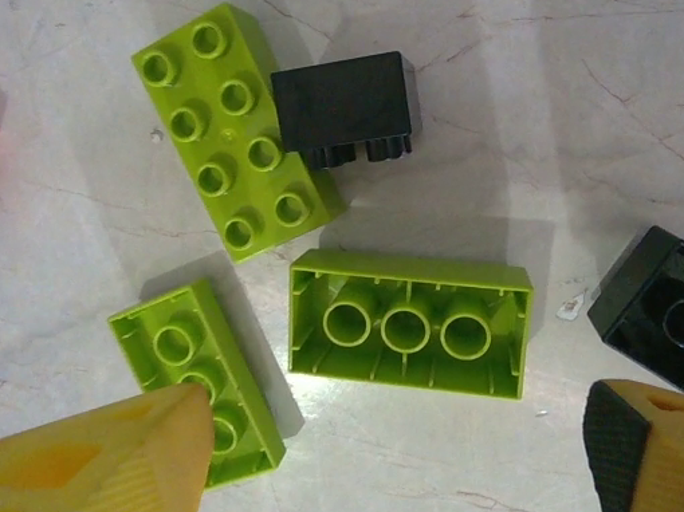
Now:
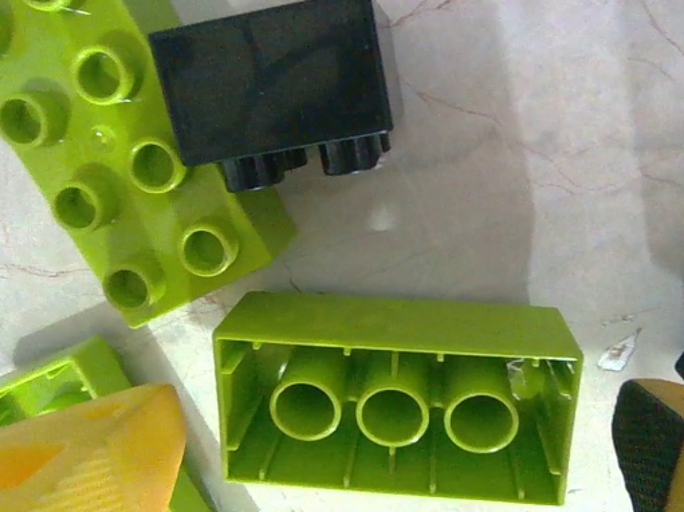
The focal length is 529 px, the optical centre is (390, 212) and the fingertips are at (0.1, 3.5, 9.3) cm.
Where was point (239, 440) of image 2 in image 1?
[301, 343]
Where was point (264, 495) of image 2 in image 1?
[314, 392]
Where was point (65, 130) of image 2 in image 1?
[206, 131]
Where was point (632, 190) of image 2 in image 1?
[578, 187]
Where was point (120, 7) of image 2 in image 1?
[248, 57]
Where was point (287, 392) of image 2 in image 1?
[335, 310]
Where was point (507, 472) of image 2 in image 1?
[484, 374]
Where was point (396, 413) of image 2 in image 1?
[408, 330]
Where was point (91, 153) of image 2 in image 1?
[221, 145]
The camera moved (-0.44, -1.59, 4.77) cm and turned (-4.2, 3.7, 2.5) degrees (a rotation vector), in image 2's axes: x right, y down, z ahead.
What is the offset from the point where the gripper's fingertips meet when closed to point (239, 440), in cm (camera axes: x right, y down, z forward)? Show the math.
In image 1: (301, 343)
Lens distortion: small
With the camera's turn undone = (301, 343) rotated by (4.2, -3.7, -2.5) degrees = (272, 308)
Disparity in y = 308 - 440 = -132 px
Pixels from centre = 308 - 212 = 96 px
Depth = (focal length × move down - pixels from centre × move ahead) / disparity = (529 × (-1.59) - 96 × 4.77) / (-132) = (-841.11 - 457.92) / (-132) = -1299.03 / (-132) = 9.8 cm
Right of the camera = (x - centre x) × depth / focal length = (239 - 390) × 9.8 / 529 = -2.8 cm
Down from the camera = (y - centre y) × depth / focal length = (440 - 212) × 9.8 / 529 = 4.2 cm
Offset = (right, down, depth) - fingertips = (-2.8, 4.2, 9.8) - (0.1, 3.5, 9.3) = (-2.9, 0.7, 0.5) cm
If I closed now, would that point be between the fingertips? maybe
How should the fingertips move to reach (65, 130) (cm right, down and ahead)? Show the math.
In image 1: (206, 131)
Lens distortion: small
With the camera's turn undone = (206, 131) rotated by (4.2, -3.7, -2.5) degrees = (160, 97)
Disparity in x = 160 - 65 = 95 px
Pixels from centre = 160 - 390 = -230 px
Depth = (focal length × move right - pixels from centre × move ahead) / disparity = (529 × (-0.44) - (-230) × 4.77) / 95 = (-232.76 - (-1097.1)) / 95 = 864.34 / 95 = 9.1 cm
Right of the camera = (x - centre x) × depth / focal length = (65 - 390) × 9.1 / 529 = -5.6 cm
Down from the camera = (y - centre y) × depth / focal length = (130 - 212) × 9.1 / 529 = -1.4 cm
Offset = (right, down, depth) - fingertips = (-5.6, -1.4, 9.1) - (0.1, 3.5, 9.3) = (-5.7, -4.9, -0.2) cm
If I closed now, would that point be between the fingertips? no
